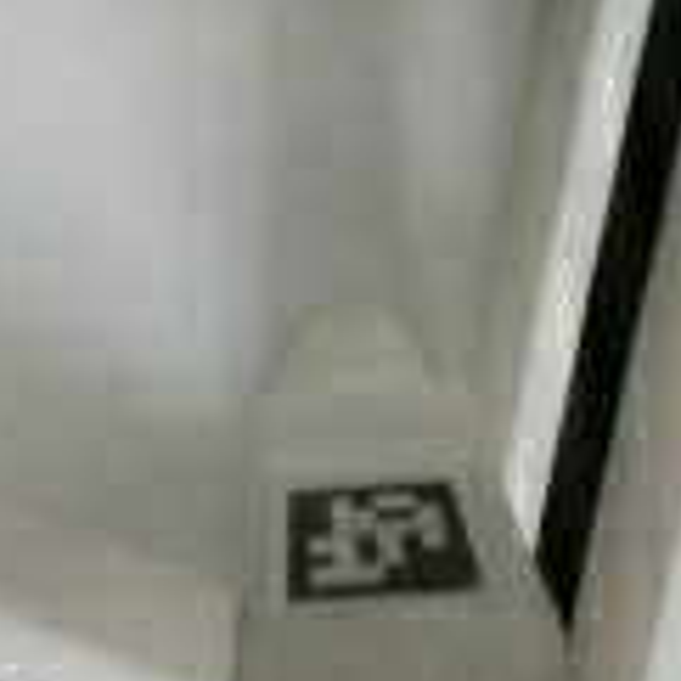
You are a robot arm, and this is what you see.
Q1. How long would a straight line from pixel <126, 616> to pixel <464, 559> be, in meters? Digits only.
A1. 0.080

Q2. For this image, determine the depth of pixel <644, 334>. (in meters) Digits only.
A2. 0.158

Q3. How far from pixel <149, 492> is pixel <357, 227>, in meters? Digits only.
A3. 0.046

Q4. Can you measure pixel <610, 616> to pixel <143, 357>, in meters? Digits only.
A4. 0.085

